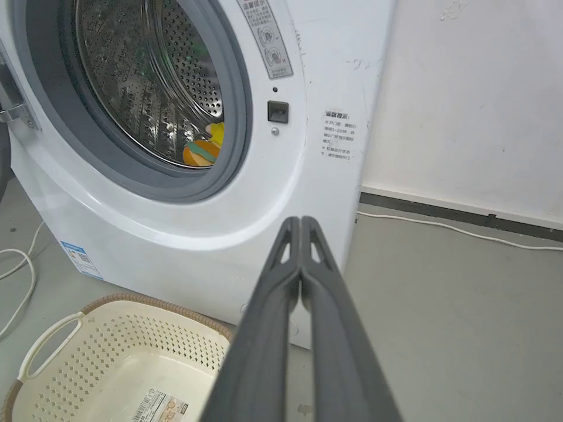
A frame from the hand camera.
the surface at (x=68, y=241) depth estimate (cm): 61.6
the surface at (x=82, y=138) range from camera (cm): 44.2
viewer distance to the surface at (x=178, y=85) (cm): 58.2
